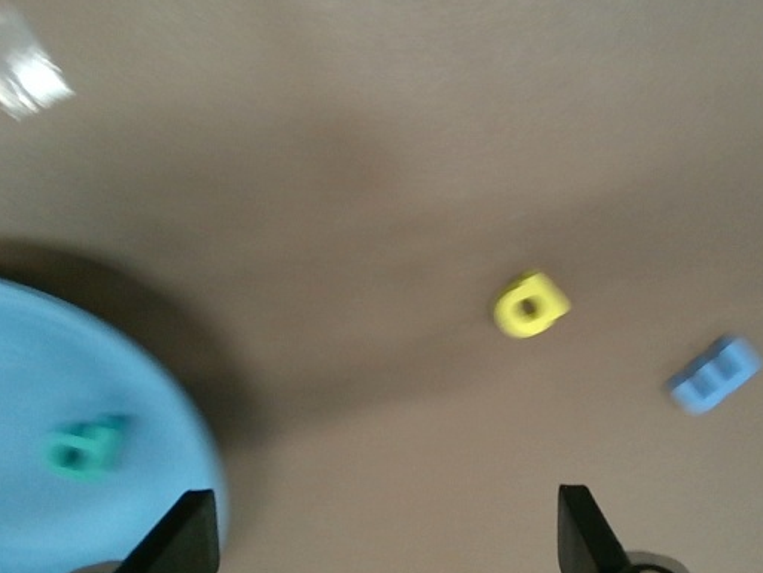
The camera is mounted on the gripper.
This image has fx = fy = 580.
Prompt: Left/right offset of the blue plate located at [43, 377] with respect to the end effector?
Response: Left: 14.9 centimetres

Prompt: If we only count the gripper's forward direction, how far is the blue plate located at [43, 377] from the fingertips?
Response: 7.4 centimetres

